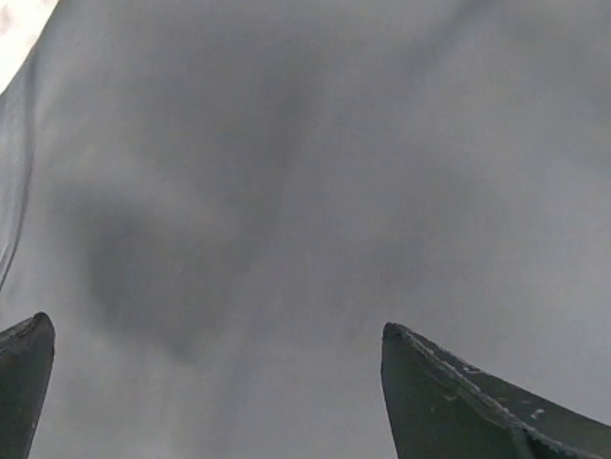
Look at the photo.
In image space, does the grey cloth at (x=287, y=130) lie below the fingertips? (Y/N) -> N
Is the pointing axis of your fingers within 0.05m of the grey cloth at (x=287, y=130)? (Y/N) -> Y
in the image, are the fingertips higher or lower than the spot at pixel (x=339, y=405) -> higher
